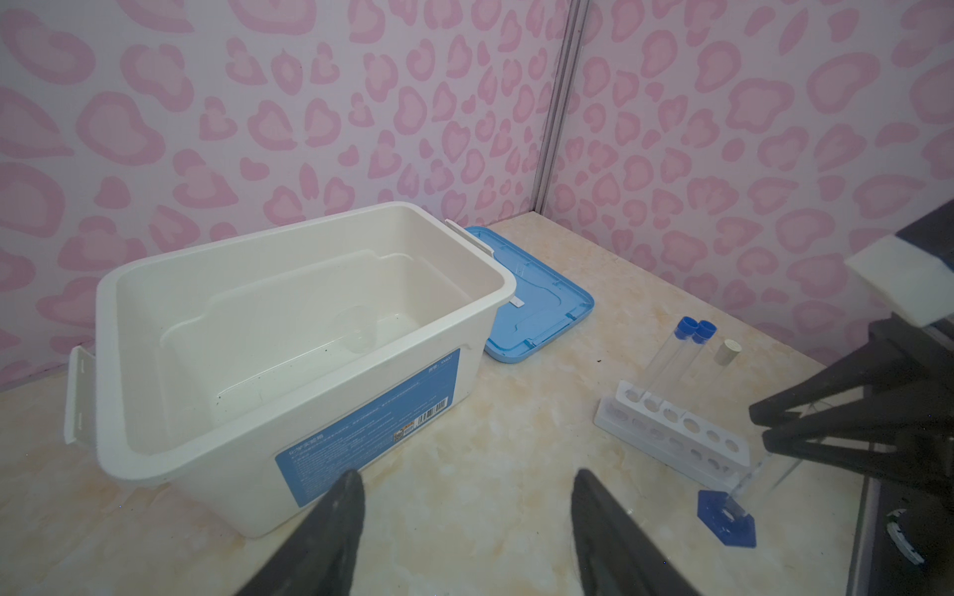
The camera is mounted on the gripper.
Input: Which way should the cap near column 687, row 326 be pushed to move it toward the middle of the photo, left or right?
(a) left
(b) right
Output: (a) left
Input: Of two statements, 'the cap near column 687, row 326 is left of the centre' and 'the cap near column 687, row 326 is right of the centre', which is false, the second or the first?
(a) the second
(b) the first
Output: (b) the first
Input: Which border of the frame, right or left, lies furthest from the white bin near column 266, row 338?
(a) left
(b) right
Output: (b) right
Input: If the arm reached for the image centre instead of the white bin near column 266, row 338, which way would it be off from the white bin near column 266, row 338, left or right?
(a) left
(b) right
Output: (b) right
